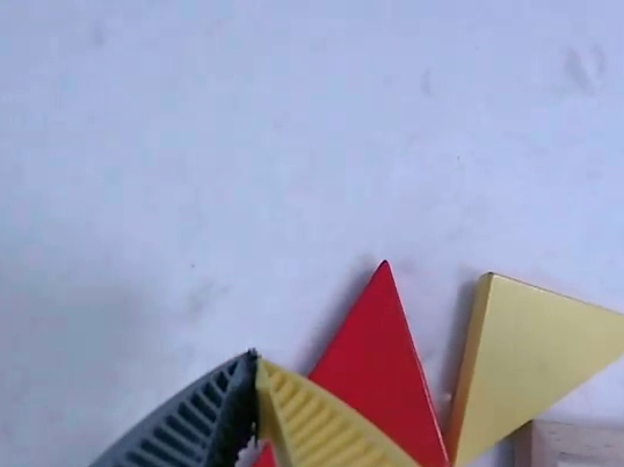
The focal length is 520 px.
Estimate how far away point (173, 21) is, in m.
0.184
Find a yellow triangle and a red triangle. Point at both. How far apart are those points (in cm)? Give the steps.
Yellow triangle: pixel (536, 342), depth: about 17.4 cm
Red triangle: pixel (368, 367), depth: about 16.3 cm
Difference in the image plane: about 5.7 cm
Depth difference = 17.4 - 16.3 = 1.1 cm
Distance = sqrt(difference in the image plane^2 + depth difference^2) = sqrt(5.7^2 + 1.1^2) = 5.8 cm
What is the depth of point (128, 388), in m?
0.158
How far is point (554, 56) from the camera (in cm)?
20.8
